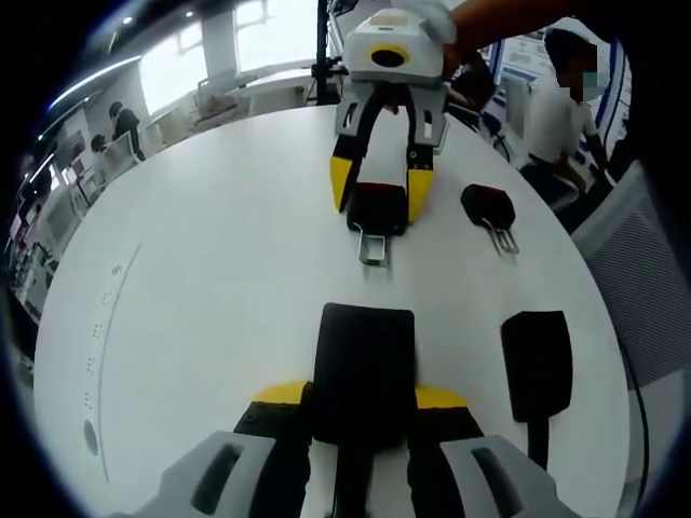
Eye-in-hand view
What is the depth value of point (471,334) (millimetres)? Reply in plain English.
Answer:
Point (471,334) has a depth from the camera of 142mm.
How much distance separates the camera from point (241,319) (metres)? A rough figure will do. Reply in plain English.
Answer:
In this image, the depth of point (241,319) is roughly 0.15m.
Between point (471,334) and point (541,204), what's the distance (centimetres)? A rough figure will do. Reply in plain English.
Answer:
The direct distance between point (471,334) and point (541,204) works out to 26cm.
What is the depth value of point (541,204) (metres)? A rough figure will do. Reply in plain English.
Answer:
Point (541,204) sits 0.24m from the camera.
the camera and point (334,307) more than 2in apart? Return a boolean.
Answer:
true
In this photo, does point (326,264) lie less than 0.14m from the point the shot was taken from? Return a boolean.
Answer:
false
